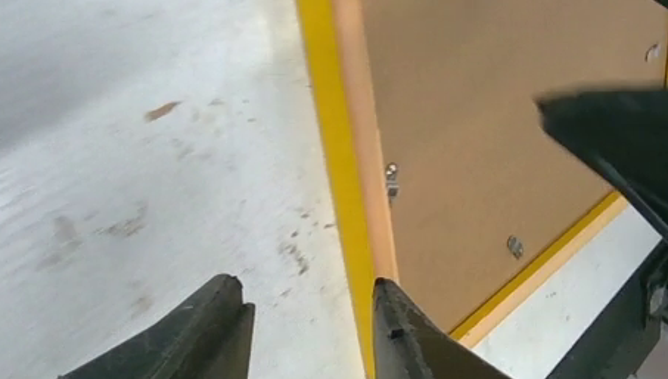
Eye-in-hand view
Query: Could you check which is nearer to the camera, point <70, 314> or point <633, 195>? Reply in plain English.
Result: Pretty sure it's point <633, 195>.
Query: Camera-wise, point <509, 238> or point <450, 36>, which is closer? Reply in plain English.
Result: I'd say point <450, 36>.
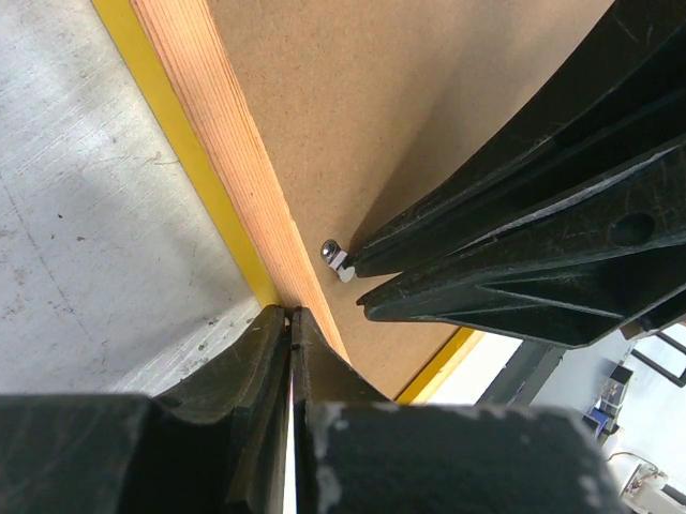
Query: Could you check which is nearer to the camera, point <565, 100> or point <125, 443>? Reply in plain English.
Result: Pretty sure it's point <125, 443>.
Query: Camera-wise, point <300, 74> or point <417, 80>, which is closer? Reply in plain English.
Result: I'd say point <300, 74>.
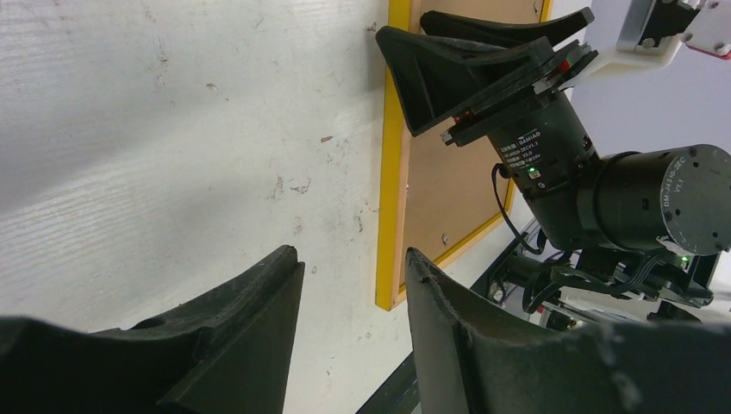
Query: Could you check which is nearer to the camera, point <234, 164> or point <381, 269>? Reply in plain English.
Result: Pretty sure it's point <234, 164>.
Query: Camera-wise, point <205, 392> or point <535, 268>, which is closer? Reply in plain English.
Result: I'd say point <205, 392>.
